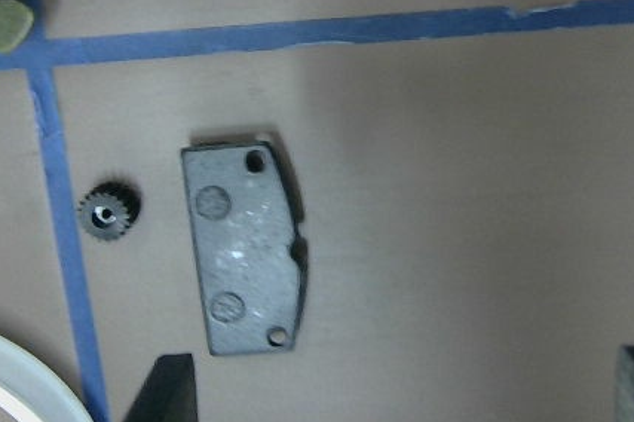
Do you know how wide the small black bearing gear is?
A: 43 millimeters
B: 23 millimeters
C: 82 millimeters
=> B
